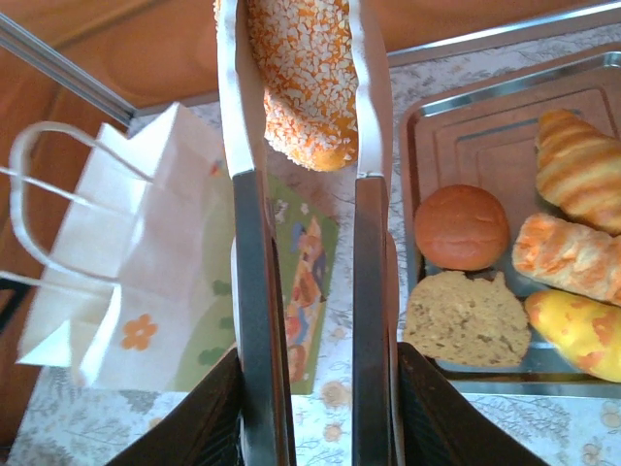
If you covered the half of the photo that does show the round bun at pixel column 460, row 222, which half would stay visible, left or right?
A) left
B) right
A)
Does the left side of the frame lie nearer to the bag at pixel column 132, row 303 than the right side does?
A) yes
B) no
A)
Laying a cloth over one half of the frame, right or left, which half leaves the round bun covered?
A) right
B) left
A)
